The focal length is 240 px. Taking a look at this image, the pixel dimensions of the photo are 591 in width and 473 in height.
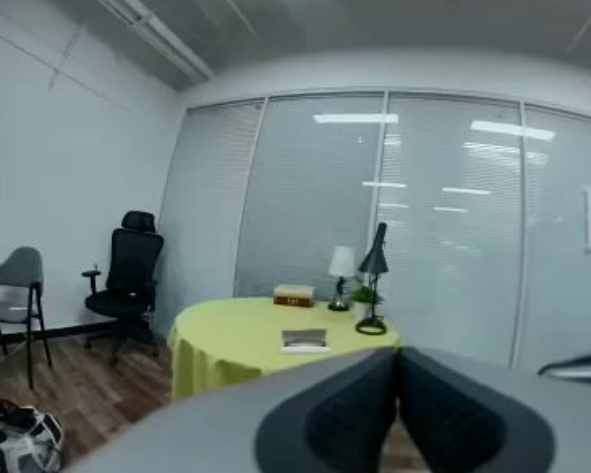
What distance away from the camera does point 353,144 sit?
1.757m

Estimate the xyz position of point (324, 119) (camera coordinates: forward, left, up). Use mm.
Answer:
(1895, -193, 960)

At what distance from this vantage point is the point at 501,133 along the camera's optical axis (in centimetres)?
125.2

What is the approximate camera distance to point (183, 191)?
248.2cm

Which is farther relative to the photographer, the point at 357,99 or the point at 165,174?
the point at 165,174

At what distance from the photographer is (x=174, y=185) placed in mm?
2565

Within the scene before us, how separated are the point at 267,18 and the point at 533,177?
317.3 cm

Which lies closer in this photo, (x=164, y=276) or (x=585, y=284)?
(x=585, y=284)

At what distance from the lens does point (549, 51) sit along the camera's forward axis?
3.362 feet

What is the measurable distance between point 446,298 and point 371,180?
98.9 centimetres

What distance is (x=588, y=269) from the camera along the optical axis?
87.0 cm

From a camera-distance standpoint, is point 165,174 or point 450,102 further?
point 165,174

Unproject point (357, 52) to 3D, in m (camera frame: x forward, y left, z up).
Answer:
(1.842, -0.432, 1.665)

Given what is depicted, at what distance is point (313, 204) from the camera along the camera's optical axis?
1.847 meters

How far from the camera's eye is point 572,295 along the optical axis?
0.924 m

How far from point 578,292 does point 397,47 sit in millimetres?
2520

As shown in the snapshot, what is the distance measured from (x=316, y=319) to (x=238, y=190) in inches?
54.76

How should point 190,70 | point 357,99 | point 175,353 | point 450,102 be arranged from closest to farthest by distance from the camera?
point 175,353
point 450,102
point 357,99
point 190,70

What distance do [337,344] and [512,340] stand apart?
1.298 metres

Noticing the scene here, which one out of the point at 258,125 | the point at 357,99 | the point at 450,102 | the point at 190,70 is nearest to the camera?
the point at 450,102

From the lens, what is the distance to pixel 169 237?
2.513 metres

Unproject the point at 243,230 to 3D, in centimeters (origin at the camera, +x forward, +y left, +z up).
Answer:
(209.9, 42.5, 4.5)

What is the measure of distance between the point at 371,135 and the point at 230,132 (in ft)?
4.434
